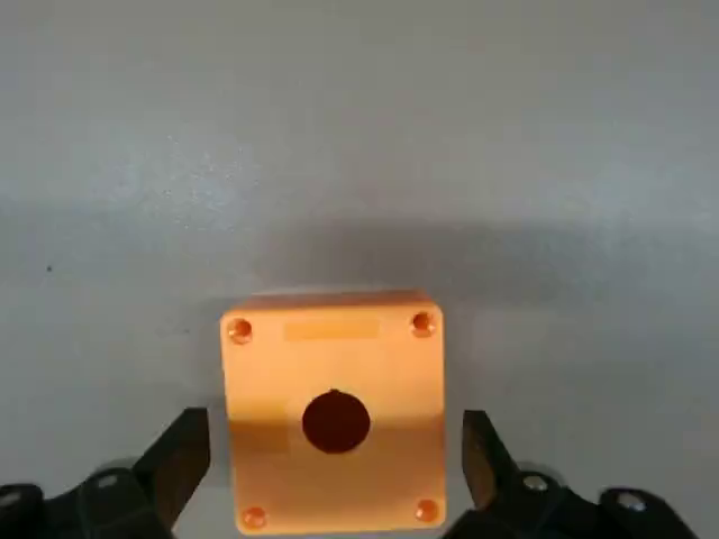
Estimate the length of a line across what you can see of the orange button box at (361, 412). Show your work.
Actual size ~ 7.1 cm
Edges: (227, 417), (444, 409)
Size in pixels = sqrt((444 - 227)**2 + (417 - 409)**2) = 217 px
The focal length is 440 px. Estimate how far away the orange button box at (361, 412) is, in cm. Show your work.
Depth = focal length * actual size / size in pixels = 440 * 7.1 / 217 = 14.4 cm
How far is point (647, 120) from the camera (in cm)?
16.3
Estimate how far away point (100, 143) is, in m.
0.16
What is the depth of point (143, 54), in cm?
15.6
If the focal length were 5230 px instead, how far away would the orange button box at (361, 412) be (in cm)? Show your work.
Depth = focal length * actual size / size in pixels = 5230 * 7.1 / 217 = 171.1 cm
